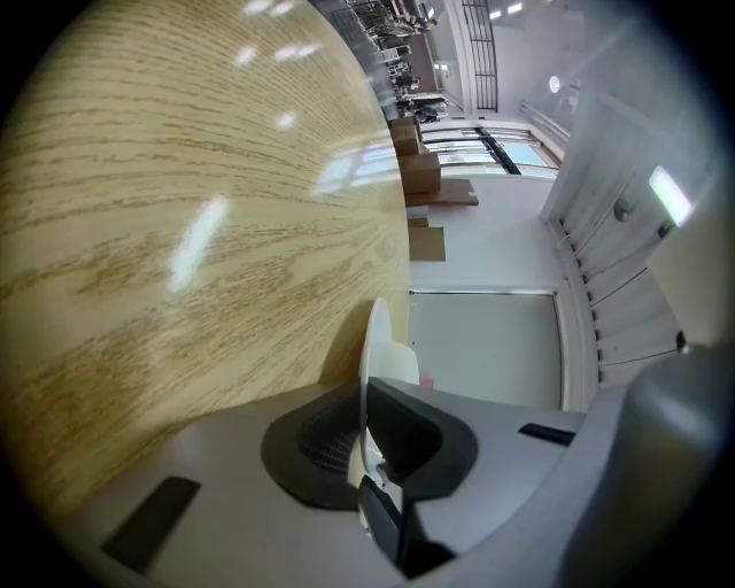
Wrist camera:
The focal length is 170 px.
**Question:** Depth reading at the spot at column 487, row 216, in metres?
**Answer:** 2.07 meters

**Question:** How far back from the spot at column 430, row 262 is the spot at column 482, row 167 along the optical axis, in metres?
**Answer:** 0.77 meters

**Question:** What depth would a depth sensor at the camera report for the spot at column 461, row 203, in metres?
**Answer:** 2.09 meters

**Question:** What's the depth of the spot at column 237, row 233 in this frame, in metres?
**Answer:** 0.05 meters

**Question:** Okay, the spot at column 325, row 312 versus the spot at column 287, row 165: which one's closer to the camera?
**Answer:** the spot at column 287, row 165

